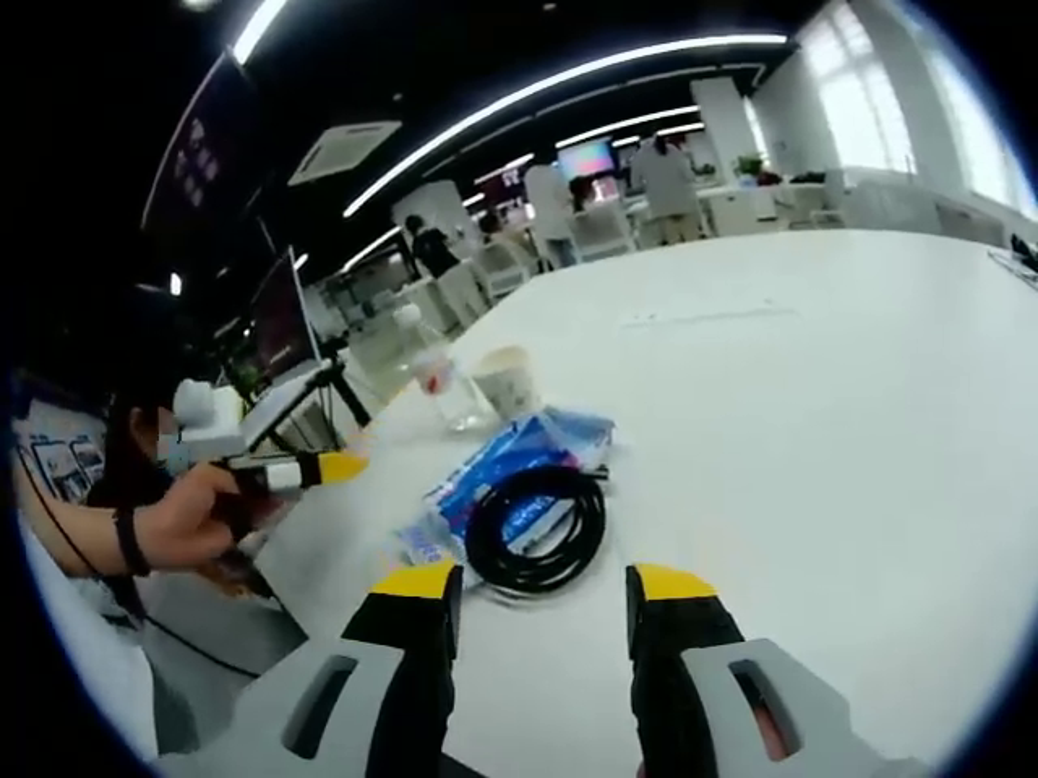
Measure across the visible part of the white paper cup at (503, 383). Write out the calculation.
Physical size ≈ 6.0 cm
Endpoints: (481, 392), (531, 373)
Size in pixels = √((531 - 481)² + (392 - 373)²) = 53 px
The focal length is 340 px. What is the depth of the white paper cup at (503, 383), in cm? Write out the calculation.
Distance from the camera = focal length × physical size / size in pixels = 340 × 6.0 / 53 = 38.5 cm
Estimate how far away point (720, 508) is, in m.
0.22
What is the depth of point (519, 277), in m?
3.00
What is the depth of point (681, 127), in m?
3.80
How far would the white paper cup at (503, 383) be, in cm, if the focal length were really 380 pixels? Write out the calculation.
Distance from the camera = focal length × physical size / size in pixels = 380 × 6.0 / 53 = 43.0 cm
